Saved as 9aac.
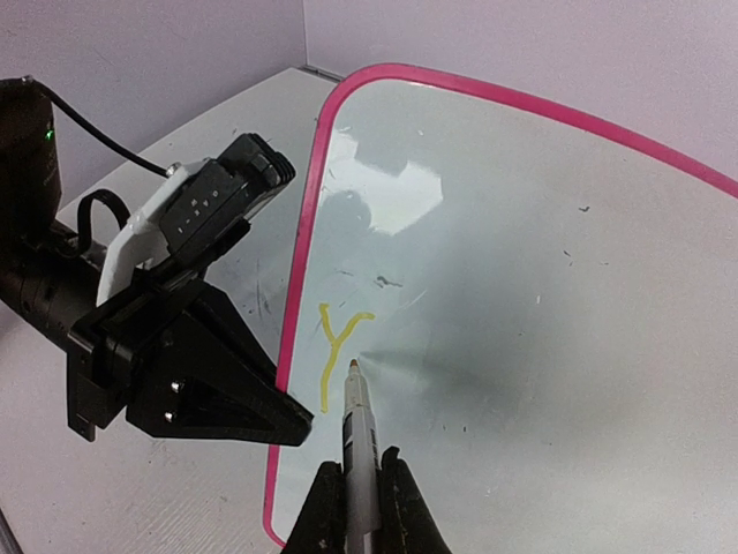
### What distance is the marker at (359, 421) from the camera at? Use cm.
~11 centimeters

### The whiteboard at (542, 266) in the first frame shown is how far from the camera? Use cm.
~14 centimeters

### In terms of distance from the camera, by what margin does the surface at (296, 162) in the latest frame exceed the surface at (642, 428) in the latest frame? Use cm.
~34 centimeters

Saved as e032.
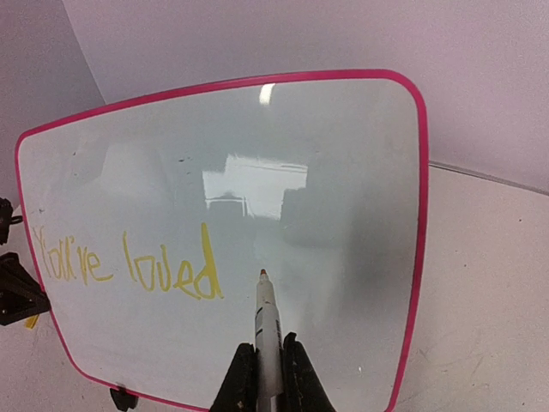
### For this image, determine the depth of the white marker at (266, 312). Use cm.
~11 centimeters

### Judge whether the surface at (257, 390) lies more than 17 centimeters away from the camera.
no

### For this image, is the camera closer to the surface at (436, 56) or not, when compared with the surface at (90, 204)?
no

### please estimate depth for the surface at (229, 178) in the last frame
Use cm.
~19 centimeters

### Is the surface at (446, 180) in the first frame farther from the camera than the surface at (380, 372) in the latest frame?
no

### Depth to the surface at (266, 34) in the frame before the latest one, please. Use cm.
~60 centimeters

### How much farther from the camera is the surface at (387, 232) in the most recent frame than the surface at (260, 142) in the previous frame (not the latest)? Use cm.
5 centimeters

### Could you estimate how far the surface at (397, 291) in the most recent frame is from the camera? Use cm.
~20 centimeters

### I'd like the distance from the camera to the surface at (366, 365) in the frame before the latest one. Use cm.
~17 centimeters

